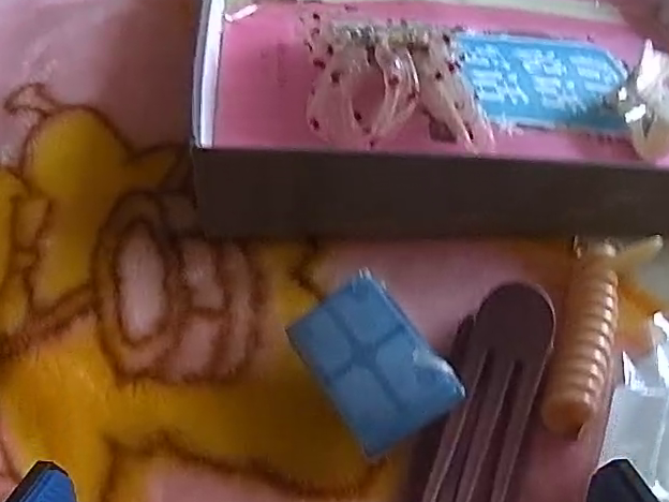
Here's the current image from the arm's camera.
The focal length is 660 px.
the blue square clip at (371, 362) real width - 0.03 m.
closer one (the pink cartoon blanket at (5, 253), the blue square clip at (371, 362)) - The blue square clip.
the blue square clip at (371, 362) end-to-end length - 0.05 m.
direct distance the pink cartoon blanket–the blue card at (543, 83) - 0.26 m.
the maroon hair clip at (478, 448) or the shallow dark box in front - The maroon hair clip.
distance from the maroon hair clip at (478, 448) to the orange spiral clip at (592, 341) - 0.05 m.
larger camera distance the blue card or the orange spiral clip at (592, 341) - The blue card.
